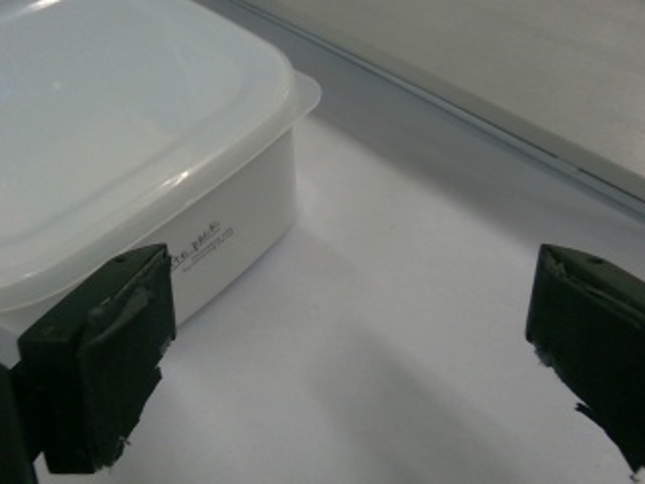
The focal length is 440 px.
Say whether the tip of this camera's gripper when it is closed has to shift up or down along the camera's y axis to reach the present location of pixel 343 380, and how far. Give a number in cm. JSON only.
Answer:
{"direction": "down", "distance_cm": 3.8}

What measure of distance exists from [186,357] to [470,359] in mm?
95

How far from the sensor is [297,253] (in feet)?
0.557

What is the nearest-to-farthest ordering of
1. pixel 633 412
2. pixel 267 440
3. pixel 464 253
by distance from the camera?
pixel 633 412 < pixel 267 440 < pixel 464 253

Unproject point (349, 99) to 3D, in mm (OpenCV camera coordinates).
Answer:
(13, -71, 219)

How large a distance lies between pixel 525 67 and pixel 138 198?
0.182 m

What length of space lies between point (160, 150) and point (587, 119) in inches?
6.66

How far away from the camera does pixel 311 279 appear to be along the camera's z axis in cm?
16.3

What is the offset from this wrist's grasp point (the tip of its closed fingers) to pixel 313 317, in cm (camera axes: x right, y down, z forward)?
(-1.0, 2.0, 4.2)

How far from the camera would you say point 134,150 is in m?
0.122

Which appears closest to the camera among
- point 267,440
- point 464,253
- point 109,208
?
point 109,208

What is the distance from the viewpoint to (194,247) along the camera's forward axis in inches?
5.44

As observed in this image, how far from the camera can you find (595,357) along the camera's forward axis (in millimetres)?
77

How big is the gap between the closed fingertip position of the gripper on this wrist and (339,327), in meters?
0.046

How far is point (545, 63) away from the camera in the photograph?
0.671 ft

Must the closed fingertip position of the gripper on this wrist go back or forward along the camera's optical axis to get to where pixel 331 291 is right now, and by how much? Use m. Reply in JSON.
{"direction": "forward", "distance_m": 0.048}

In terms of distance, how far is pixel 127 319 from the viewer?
0.072m

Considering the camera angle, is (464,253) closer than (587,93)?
Yes

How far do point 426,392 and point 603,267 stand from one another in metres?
0.074

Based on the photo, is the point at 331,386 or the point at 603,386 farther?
the point at 331,386

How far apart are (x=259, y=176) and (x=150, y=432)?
3.43 inches

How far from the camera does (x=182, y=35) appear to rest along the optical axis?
0.144 meters

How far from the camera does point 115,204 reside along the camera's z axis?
0.111 meters

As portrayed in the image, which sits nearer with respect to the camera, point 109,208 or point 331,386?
point 109,208

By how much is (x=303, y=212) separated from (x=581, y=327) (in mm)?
118

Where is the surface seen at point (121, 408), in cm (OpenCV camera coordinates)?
(-3.3, 2.7, 7.0)

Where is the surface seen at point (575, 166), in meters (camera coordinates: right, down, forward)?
(0.103, -0.031, 0.180)
